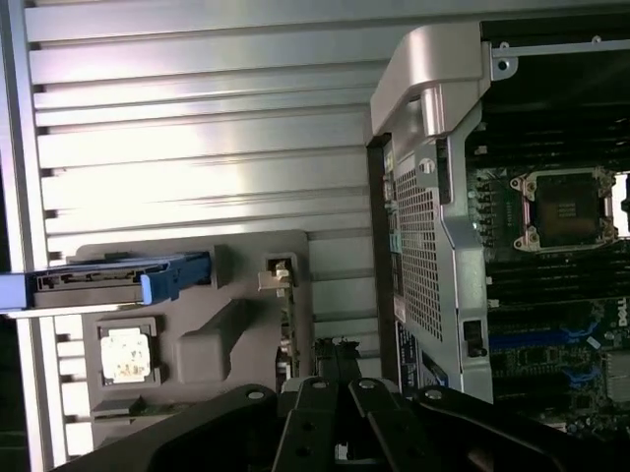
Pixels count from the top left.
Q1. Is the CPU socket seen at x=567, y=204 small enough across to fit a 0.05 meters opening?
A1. No.

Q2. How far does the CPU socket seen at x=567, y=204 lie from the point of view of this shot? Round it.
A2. 0.35 meters.

